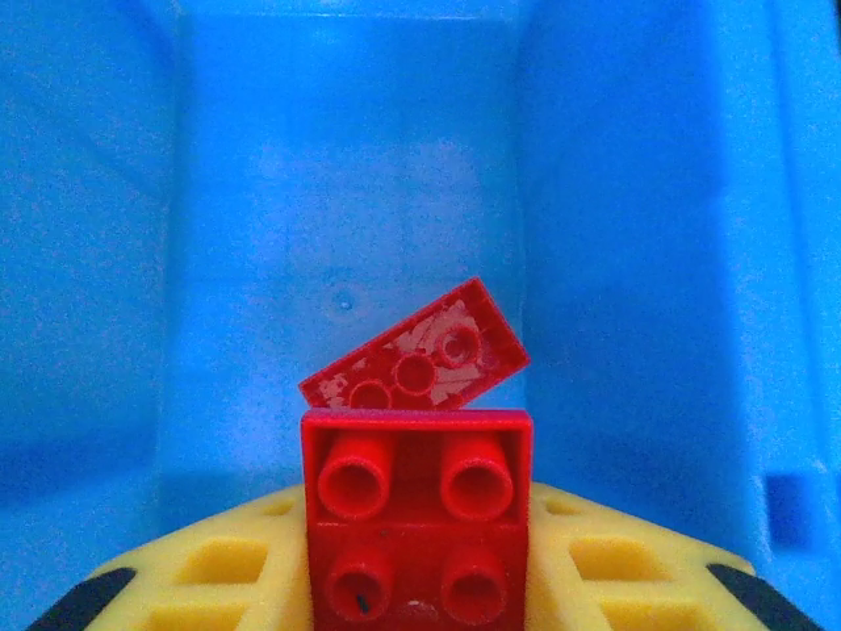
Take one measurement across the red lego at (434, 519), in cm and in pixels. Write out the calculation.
Real span ≈ 3.1 cm
Edge pixels: (308, 519), (527, 519)
Apparent span = 527 − 308 = 219 px
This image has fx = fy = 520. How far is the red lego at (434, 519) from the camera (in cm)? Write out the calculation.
Distance = focal length × real span ÷ apparent span = 520 × 3.1 ÷ 219 = 7.4 cm
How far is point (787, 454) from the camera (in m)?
0.072
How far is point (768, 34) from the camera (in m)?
0.080
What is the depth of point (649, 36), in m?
0.098
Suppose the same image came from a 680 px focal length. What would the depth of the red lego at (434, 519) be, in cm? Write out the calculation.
Distance = focal length × real span ÷ apparent span = 680 × 3.1 ÷ 219 = 9.6 cm
